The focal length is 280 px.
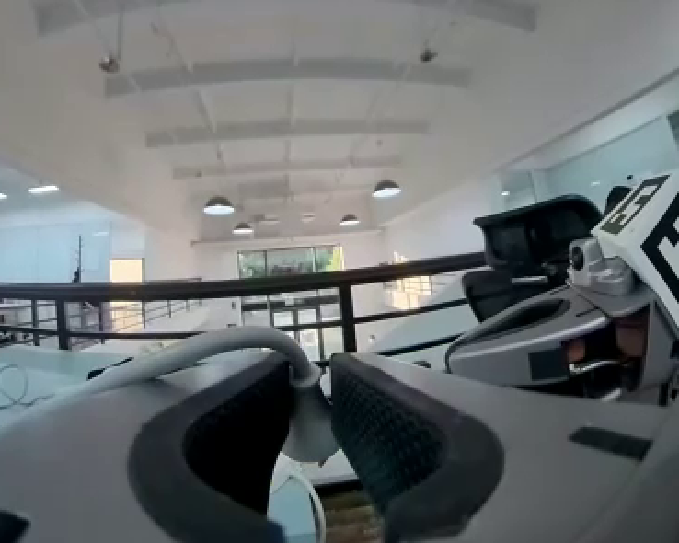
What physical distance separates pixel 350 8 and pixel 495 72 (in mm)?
2480

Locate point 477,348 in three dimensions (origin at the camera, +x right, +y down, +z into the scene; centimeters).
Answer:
(9.3, 5.4, 18.3)

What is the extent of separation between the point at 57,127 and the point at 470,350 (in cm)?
394.3

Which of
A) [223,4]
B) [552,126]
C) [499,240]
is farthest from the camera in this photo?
[552,126]

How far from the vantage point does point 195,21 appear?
1974 mm

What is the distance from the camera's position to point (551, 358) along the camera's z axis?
0.482 ft

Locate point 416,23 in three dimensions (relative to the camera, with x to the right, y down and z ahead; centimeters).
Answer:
(103.4, -291.6, 249.1)

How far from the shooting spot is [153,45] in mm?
2123

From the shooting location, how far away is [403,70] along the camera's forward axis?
11.040 ft

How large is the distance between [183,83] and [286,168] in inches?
112.54

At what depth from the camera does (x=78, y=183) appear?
8.097ft

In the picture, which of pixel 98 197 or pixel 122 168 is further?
pixel 122 168

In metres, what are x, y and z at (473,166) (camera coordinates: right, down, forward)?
(2.401, -1.752, 4.448)

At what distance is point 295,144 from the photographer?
4.967 meters

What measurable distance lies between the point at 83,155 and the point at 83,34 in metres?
1.540

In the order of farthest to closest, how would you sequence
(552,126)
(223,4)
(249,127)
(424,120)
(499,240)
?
1. (424,120)
2. (249,127)
3. (552,126)
4. (223,4)
5. (499,240)

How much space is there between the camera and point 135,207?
4.072 m

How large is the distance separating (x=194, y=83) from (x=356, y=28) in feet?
7.405

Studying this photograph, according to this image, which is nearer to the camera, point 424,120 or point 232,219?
point 424,120

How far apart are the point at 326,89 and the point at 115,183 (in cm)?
365.9

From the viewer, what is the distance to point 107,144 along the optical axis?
9.678 ft

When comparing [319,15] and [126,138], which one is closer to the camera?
[319,15]

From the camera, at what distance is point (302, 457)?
0.370 ft
